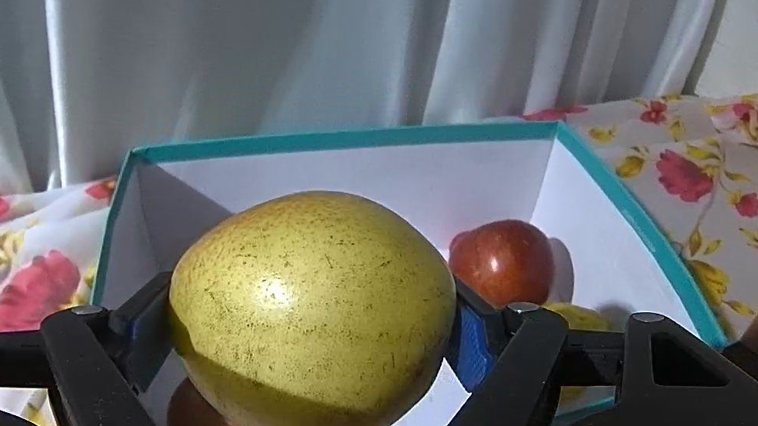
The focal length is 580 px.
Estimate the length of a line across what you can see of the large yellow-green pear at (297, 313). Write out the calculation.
True span ≈ 5.9 cm
Edge pixels: (170, 313), (454, 313)
Span in pixels = 454 − 170 = 284 px
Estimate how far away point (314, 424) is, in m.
0.101
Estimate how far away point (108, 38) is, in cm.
40.5
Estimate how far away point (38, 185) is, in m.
0.463
